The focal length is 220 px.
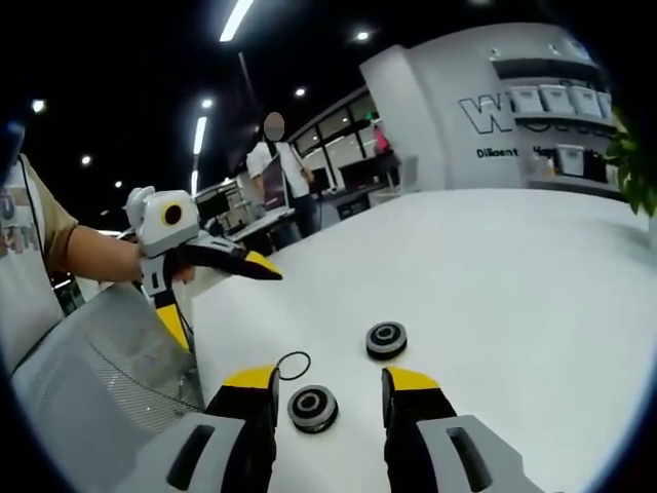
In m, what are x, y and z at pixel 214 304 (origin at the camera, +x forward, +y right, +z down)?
(0.461, -0.281, 0.105)

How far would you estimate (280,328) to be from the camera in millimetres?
301

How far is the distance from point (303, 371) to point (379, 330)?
0.302ft

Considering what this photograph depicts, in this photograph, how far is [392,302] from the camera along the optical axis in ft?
0.921

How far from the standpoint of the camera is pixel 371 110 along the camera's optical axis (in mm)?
2694

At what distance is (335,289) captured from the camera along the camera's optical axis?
1.200ft

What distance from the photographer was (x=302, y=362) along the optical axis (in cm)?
22.4

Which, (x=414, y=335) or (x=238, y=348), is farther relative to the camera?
(x=238, y=348)

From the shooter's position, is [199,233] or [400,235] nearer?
[199,233]

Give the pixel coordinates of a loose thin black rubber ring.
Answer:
(295, 364)

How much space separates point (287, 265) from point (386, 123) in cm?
225.9

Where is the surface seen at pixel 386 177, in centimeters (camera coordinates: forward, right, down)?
(229.7, 63.6, -95.9)

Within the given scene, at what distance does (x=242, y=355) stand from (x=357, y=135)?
3.555m

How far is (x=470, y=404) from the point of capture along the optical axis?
0.114 meters

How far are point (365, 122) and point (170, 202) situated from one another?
3.479 m

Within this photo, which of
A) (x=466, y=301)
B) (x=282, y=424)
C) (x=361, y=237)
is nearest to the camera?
(x=282, y=424)

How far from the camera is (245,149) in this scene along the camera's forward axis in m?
0.689

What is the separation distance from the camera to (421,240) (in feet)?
1.466
